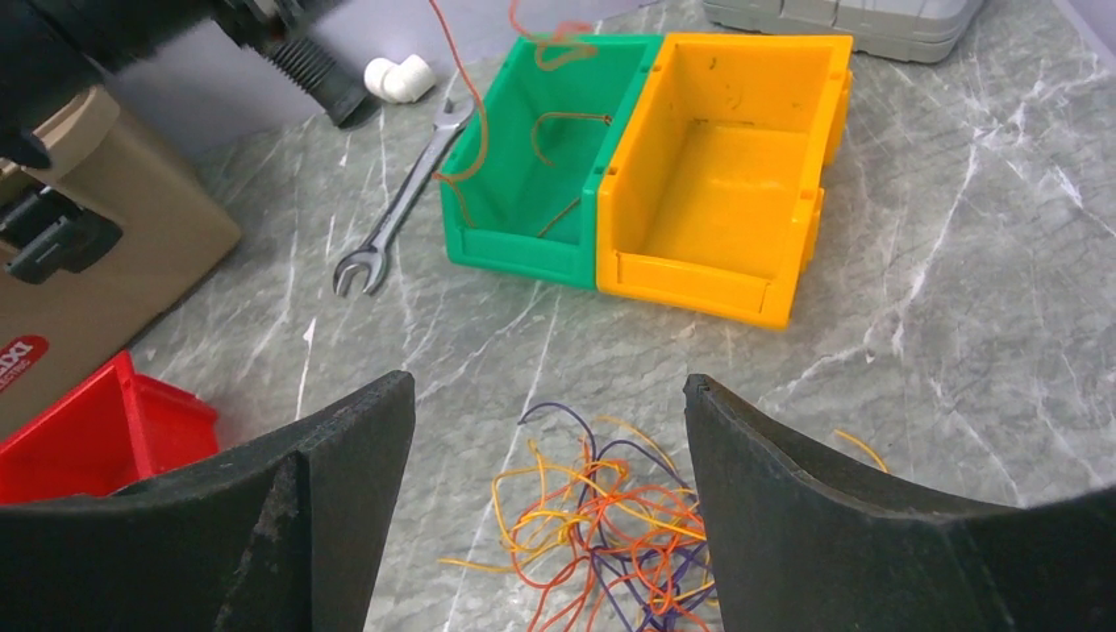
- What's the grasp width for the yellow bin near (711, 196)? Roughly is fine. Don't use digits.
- twelve centimetres
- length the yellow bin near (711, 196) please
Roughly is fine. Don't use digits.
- eighteen centimetres
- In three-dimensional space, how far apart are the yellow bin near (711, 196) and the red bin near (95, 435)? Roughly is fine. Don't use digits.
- fifty centimetres
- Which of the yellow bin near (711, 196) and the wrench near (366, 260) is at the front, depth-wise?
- the yellow bin
